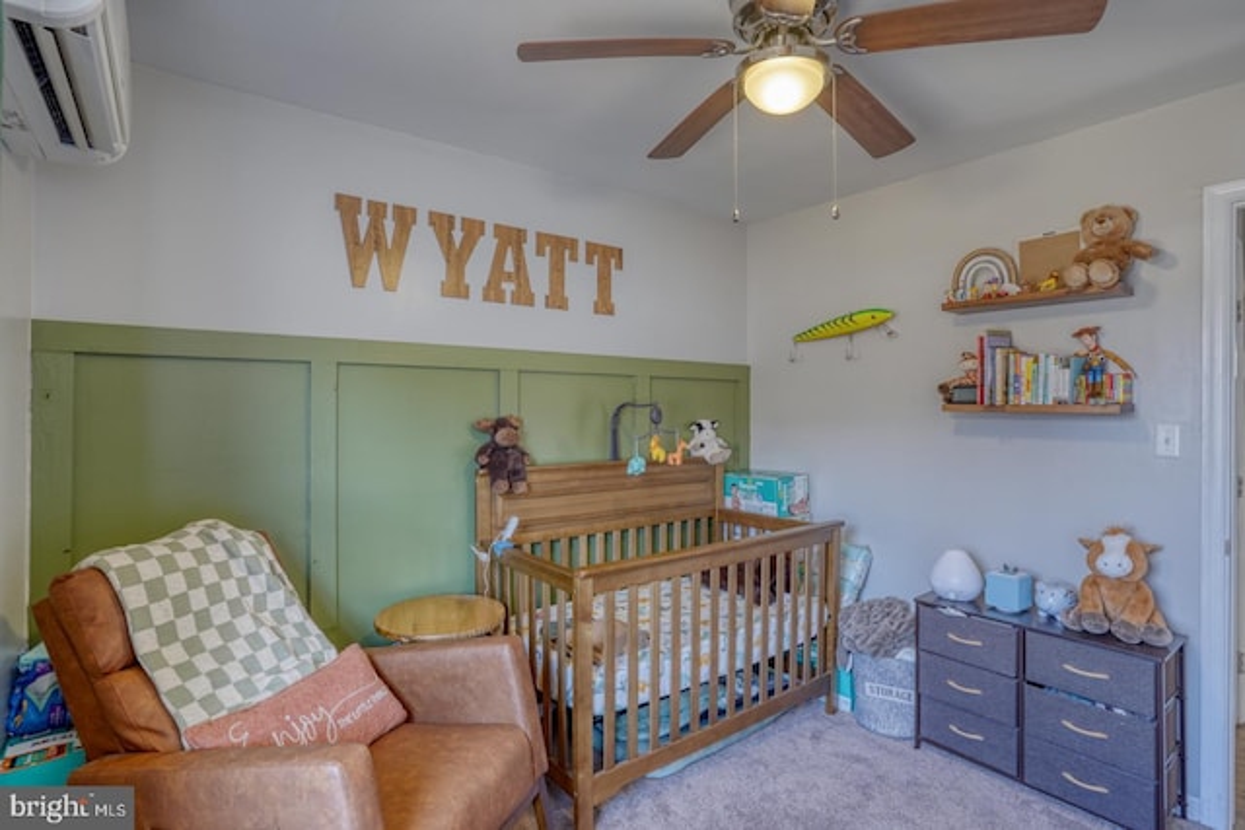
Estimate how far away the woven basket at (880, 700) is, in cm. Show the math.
Endpoints: (906, 650), (906, 740)
True size: about 37.4 cm
Size in the image = 740 - 650 = 90 px
Focal length: about 640 px
Distance from the camera = focal length * true size / size in the image = 640 * 37.4 / 90 = 266.0 cm
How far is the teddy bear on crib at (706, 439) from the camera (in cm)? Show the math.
Endpoints: (712, 419), (712, 465)
True size: about 23.4 cm
Size in the image = 465 - 419 = 46 px
Distance from the camera = focal length * true size / size in the image = 640 * 23.4 / 46 = 325.6 cm
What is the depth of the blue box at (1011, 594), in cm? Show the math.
Endpoints: (983, 591), (1034, 591)
True size: about 19.3 cm
Size in the image = 1034 - 983 = 51 px
Distance from the camera = focal length * true size / size in the image = 640 * 19.3 / 51 = 242.2 cm
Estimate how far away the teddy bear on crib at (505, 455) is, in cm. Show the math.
Endpoints: (502, 415), (502, 494)
True size: about 32.4 cm
Size in the image = 494 - 415 = 79 px
Distance from the camera = focal length * true size / size in the image = 640 * 32.4 / 79 = 262.5 cm
